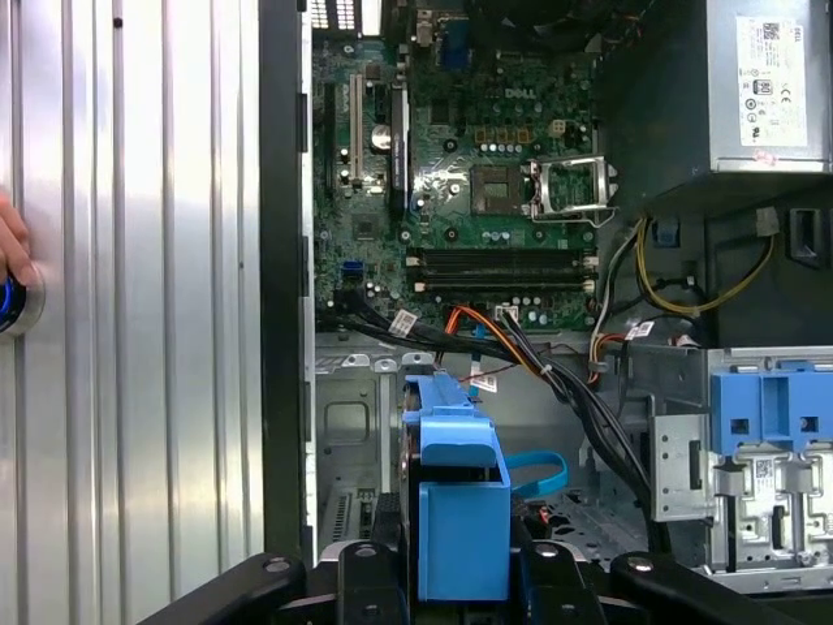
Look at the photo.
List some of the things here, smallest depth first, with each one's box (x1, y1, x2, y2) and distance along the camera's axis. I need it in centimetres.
- black cable bundle: [502, 314, 672, 553], 34.2 cm
- black cable bundle: [316, 290, 517, 363], 38.4 cm
- green motherboard: [312, 39, 596, 332], 43.1 cm

